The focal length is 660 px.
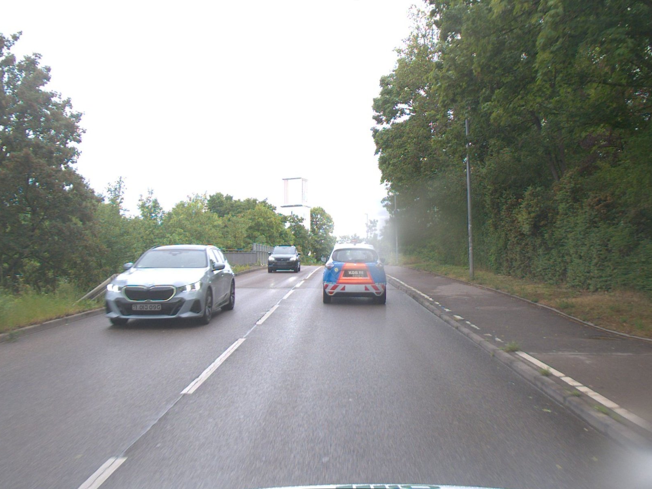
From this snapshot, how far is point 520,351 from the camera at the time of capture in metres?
8.95

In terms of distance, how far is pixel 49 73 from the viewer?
17.6 metres

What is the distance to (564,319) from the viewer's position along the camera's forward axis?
12753 millimetres

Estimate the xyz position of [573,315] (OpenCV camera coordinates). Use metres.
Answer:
(5.00, 1.37, 13.13)

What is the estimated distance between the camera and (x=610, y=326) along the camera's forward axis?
11.4m

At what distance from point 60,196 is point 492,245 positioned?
17.4 metres

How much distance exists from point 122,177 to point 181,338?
46.3 ft

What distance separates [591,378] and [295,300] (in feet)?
39.4

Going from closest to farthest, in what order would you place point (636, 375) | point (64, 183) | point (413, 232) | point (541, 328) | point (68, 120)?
point (636, 375)
point (541, 328)
point (64, 183)
point (68, 120)
point (413, 232)

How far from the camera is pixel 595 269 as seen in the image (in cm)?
1636

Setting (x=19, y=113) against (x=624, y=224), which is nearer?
(x=624, y=224)

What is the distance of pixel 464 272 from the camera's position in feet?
93.3

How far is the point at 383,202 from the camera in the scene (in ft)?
220

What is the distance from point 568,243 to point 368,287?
19.6ft

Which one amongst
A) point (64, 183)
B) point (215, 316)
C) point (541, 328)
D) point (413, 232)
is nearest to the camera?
point (541, 328)

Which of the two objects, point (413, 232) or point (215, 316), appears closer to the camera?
point (215, 316)

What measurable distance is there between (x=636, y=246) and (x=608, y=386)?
348 inches

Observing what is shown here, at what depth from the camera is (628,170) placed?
1521 centimetres

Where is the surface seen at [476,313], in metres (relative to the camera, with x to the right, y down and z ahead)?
(3.24, 1.42, 14.03)

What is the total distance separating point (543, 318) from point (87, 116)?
1351cm

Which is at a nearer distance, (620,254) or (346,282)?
(620,254)

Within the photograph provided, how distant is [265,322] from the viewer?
1301 cm

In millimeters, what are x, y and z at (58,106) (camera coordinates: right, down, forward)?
(-6864, -3358, 17158)
